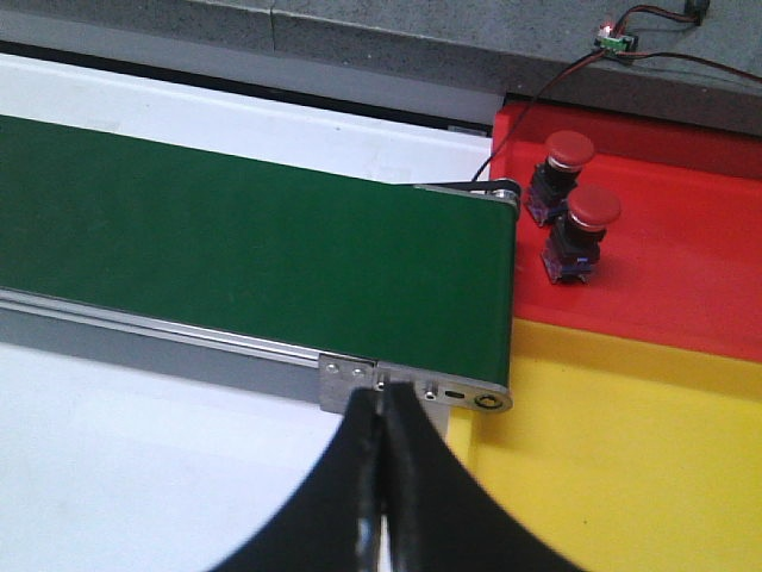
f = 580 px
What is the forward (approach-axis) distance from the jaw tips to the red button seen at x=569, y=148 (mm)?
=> about 365 mm
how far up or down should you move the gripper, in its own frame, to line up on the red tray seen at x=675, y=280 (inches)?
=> 4.1 in down
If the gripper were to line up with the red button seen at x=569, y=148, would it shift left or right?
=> right
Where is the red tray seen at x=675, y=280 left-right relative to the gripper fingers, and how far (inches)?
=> 9.3 in to the right
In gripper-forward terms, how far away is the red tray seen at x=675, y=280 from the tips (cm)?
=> about 35.0 cm
